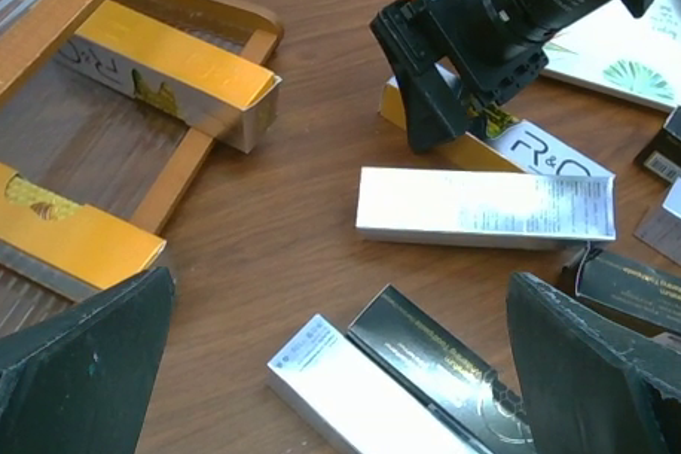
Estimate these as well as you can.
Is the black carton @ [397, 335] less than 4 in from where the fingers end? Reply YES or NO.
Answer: NO
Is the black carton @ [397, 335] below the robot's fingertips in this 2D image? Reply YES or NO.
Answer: YES
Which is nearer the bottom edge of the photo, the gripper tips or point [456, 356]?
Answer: point [456, 356]
